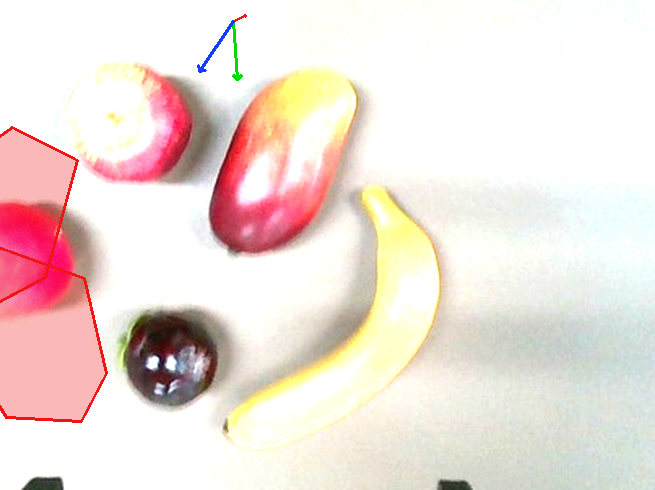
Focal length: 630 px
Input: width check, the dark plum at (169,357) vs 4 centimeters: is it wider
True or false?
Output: true
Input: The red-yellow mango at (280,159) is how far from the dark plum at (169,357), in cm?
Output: roughly 13.8 centimeters
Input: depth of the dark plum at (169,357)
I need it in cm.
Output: roughly 38.7 centimeters
